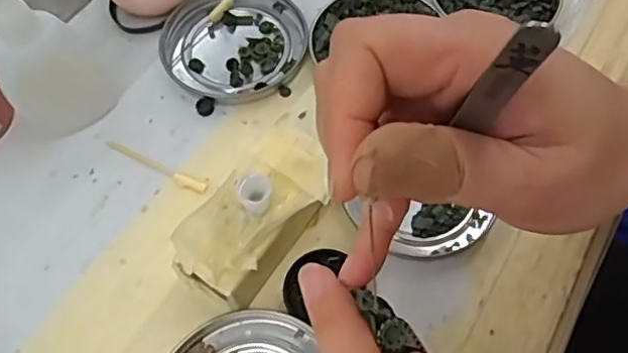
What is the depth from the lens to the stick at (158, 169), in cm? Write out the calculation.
Opposite edges: (107, 146), (205, 190)
Actual size parallel to the image plane ≈ 5.4 cm
Apparent size = √((205 - 107)² + (190 - 146)²) = 107 px
Focal length ≈ 610 px
Distance = focal length × actual size / apparent size = 610 × 5.4 / 107 = 30.8 cm
